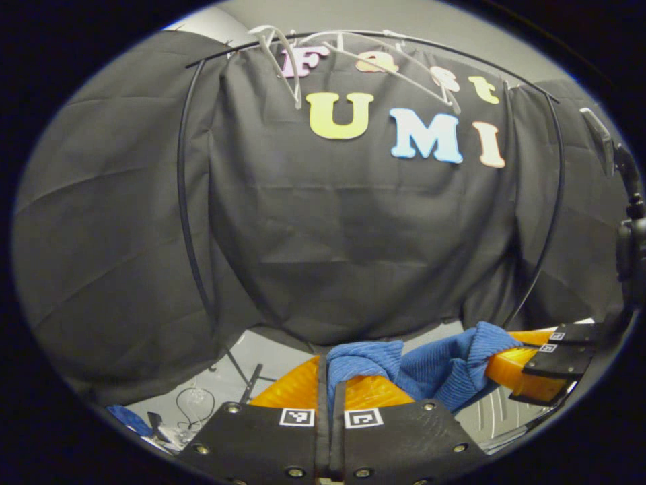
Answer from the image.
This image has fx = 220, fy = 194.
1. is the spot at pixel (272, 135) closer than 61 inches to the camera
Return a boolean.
True
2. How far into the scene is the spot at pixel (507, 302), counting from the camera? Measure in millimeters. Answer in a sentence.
The spot at pixel (507, 302) lies at roughly 857 millimeters from the camera.
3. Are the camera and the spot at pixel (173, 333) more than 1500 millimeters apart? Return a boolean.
False
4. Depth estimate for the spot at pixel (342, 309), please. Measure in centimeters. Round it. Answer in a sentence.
The camera is separated from the spot at pixel (342, 309) by 99 centimeters.
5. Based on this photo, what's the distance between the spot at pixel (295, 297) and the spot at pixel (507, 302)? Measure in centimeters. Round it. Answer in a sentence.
Going straight from the spot at pixel (295, 297) to the spot at pixel (507, 302) covers 122 centimeters.
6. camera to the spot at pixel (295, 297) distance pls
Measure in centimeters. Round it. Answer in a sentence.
Looking through the camera, the spot at pixel (295, 297) is about 103 centimeters away.
